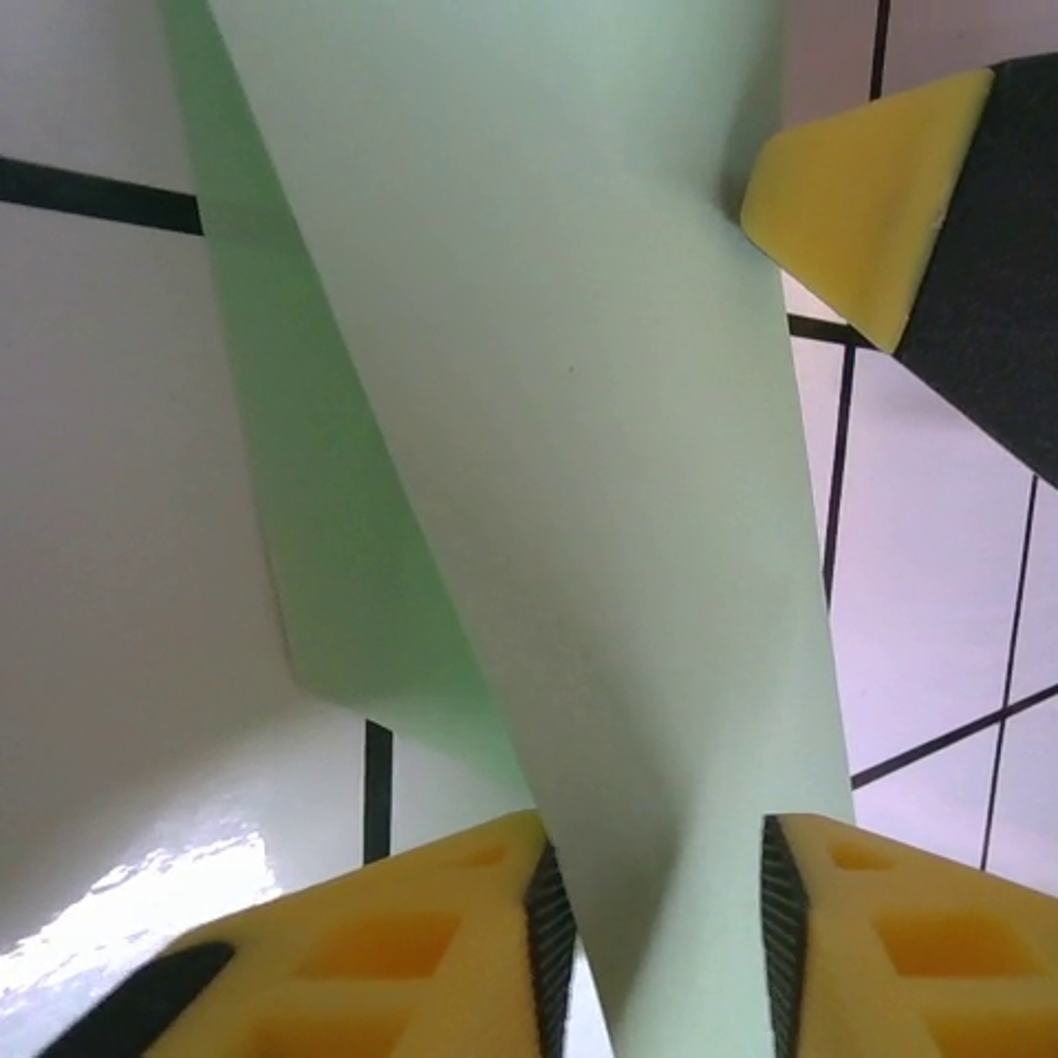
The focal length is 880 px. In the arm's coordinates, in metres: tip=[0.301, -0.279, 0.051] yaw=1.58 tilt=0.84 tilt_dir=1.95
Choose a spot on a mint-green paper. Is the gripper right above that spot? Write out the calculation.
Mint-green paper: pixel (512, 175)
Where the gripper would land: (588, 808)
Offset right in the image ≈ 0.012 m (as if seen from straight overhead; perspective puts the point's pixel left of the landing spot)
Offset up in the image ≈ 0.076 m
Image right, in the arm's axes = (cos(yaw), sin(yaw)) = (cos(1.58), sin(1.58)) = (-0.009, 1.000)
Image up, in the arm's axes = (-sin(yaw), cos(yaw)) = (-1.000, -0.009)
Move = offset right · image right + offset up · image up = 0.012 · (-0.009, 1.000) + 0.076 · (-1.000, -0.009) = (-0.076, 0.011) m
New position = tip + move = (0.301, -0.279) + (-0.076, 0.011) = (0.225, -0.268) m
Distance to move = √((-0.076)² + 0.011²) = 0.077 m
Lined up (within 0.02 m)? 0.077 ≥ 0.02, so no
